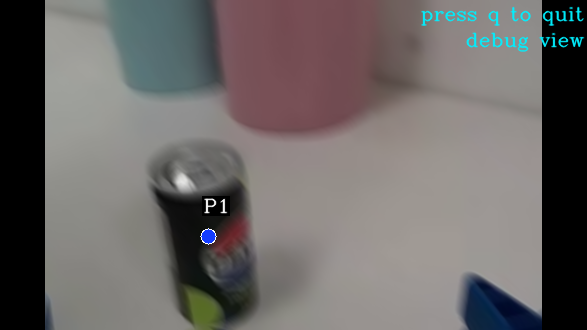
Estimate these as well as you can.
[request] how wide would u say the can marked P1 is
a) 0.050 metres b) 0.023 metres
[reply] a) 0.050 metres
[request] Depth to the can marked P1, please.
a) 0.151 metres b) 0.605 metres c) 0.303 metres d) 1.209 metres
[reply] c) 0.303 metres
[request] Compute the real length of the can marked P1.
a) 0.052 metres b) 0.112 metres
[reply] b) 0.112 metres
